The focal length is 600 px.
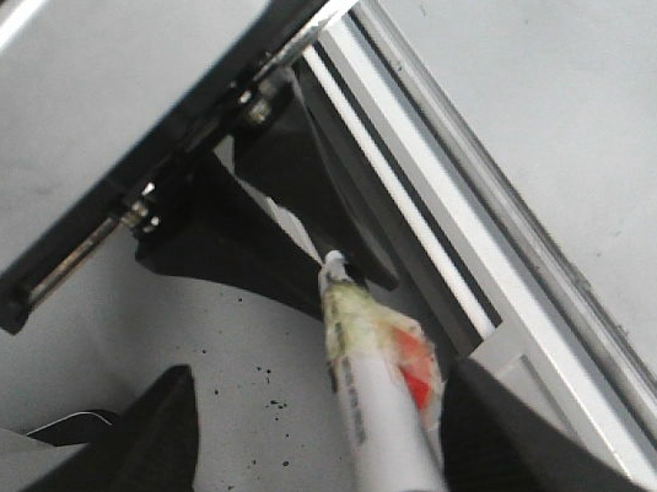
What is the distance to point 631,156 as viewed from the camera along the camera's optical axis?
0.707ft

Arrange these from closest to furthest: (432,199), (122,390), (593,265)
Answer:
1. (593,265)
2. (432,199)
3. (122,390)

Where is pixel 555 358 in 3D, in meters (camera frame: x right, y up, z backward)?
(0.114, -0.057, -0.303)

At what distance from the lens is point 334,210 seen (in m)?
0.174

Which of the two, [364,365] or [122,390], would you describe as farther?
[122,390]

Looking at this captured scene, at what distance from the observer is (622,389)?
0.868 feet

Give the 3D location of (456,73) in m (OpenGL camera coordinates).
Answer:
(0.062, 0.084, -0.294)

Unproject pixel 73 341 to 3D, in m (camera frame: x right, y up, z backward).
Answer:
(-0.475, -0.178, -1.126)

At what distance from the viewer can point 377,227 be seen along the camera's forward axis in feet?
0.612

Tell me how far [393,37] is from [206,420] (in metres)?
0.897

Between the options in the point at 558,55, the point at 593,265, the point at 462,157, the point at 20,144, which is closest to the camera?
the point at 20,144

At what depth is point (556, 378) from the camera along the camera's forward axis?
0.999ft

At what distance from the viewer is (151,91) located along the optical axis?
3.13 inches

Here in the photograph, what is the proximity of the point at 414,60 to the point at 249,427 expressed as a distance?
890 mm

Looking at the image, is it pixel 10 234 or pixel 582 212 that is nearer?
pixel 10 234

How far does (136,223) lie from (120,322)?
1.054 metres

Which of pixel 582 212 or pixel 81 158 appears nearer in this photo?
pixel 81 158

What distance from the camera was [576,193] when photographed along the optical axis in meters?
0.248

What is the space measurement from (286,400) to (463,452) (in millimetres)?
1047

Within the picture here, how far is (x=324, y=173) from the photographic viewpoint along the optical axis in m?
0.169

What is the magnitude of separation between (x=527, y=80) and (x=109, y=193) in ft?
0.573

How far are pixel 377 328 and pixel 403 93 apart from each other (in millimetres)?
249

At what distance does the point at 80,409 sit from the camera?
1.064 meters
